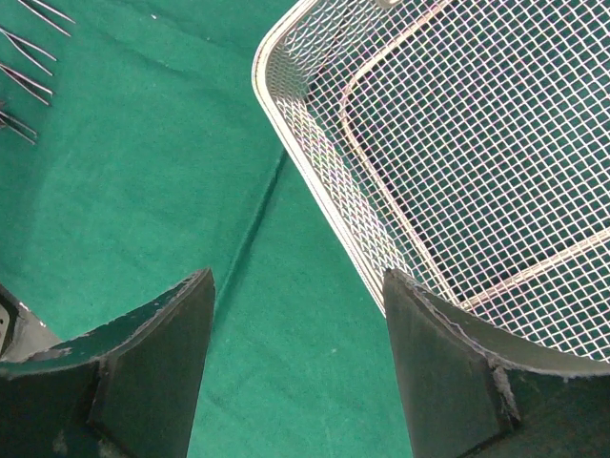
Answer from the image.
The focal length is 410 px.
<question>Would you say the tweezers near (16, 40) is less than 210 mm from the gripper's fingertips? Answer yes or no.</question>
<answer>No.</answer>
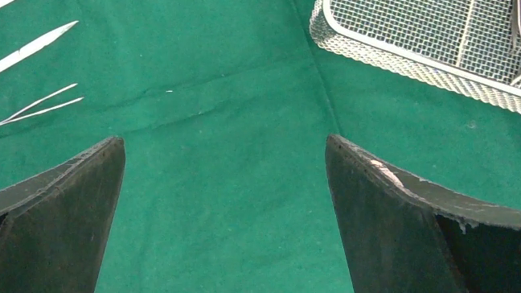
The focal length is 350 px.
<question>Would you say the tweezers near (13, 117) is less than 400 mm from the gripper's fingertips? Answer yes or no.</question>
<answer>Yes.</answer>
